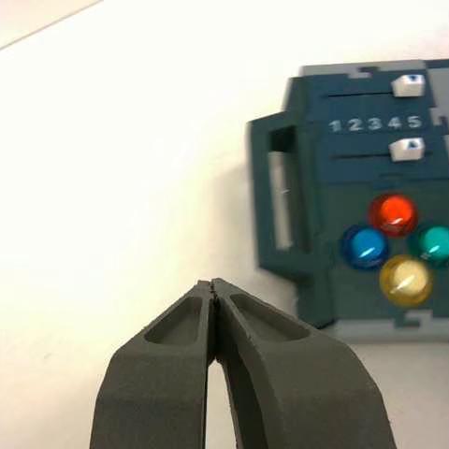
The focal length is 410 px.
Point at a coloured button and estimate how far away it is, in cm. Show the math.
Pixel: (392, 215)
Edge pixels: (393, 194), (393, 237)
Size in pixels = 237 − 194 = 43 px
Actual size ≈ 3.0 cm
Depth = focal length × actual size ÷ size in pixels = 410 × 3.0 ÷ 43 = 28.6 cm
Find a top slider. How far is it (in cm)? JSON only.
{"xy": [409, 86], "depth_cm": 30.7}
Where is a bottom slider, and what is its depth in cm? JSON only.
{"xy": [407, 151], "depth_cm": 28.8}
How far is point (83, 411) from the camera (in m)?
0.339
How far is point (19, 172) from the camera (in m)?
0.423
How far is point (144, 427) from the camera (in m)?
0.069
